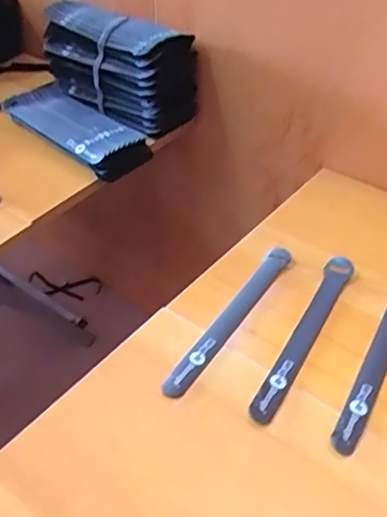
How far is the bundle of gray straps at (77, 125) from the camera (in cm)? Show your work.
Endpoints: (23, 92), (136, 168)
Actual size: about 17.6 cm
Size in the image = sqrt((136 - 23)^2 + (168 - 92)^2) = 136 px
Focal length: about 570 px
Distance = focal length * actual size / size in the image = 570 * 17.6 / 136 = 73.8 cm
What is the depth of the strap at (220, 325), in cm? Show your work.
Endpoints: (285, 249), (166, 396)
Actual size: about 16.8 cm
Size in the image = sqrt((285 - 166)^2 + (396 - 249)^2) = 189 px
Distance = focal length * actual size / size in the image = 570 * 16.8 / 189 = 50.7 cm
